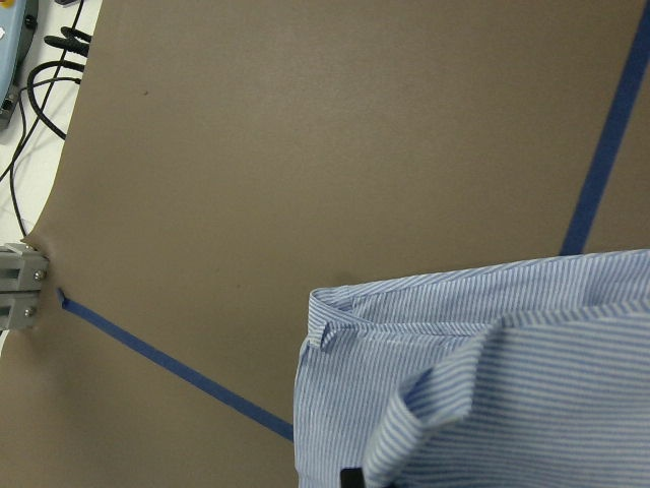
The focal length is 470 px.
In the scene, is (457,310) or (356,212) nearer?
(457,310)

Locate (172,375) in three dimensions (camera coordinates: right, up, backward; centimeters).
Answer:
(-11.2, -9.7, -34.2)

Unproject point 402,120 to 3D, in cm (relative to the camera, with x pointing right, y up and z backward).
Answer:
(4.5, 7.2, -27.6)

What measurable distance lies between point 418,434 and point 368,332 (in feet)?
0.296

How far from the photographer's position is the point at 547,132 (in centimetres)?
24.1

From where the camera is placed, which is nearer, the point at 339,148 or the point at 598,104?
the point at 598,104

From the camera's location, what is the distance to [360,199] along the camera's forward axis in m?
0.286

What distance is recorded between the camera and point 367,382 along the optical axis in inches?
10.79

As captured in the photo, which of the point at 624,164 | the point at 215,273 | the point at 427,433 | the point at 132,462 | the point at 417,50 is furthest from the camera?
the point at 132,462

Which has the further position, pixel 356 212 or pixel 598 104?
pixel 356 212

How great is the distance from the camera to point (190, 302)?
0.339 m

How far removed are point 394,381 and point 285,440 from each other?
8.5 centimetres

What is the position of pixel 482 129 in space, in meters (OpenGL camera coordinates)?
(0.085, 0.061, -0.255)

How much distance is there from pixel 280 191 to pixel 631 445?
231 millimetres

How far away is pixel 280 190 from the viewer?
1.018 feet

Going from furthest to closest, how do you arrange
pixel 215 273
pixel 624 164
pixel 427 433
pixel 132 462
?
pixel 132 462, pixel 215 273, pixel 624 164, pixel 427 433

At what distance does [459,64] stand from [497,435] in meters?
0.195

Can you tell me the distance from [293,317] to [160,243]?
12.7cm

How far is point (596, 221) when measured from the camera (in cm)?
23.3

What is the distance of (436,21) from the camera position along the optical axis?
0.276 meters

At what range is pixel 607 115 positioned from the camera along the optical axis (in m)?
0.235

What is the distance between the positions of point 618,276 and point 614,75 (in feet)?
0.328

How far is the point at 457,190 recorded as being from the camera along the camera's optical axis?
260 millimetres
